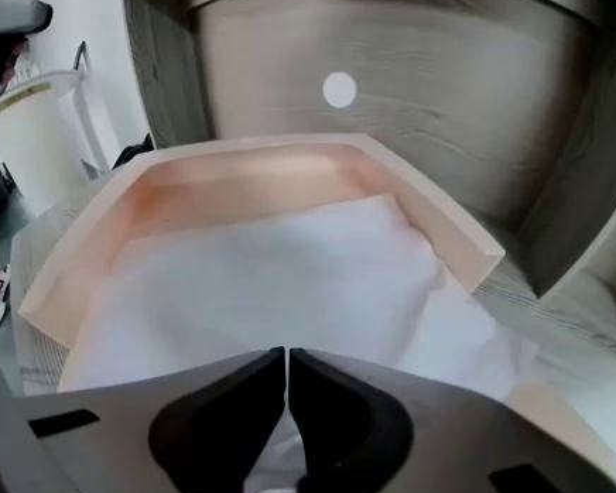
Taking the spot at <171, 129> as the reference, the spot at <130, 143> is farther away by 32 cm.
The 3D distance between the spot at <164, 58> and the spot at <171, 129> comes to 14 cm.
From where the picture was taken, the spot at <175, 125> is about 35 cm away.
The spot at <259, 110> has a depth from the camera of 34 cm.
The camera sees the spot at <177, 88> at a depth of 32 cm.
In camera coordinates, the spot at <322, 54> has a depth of 23 cm.
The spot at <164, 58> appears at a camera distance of 26 cm.
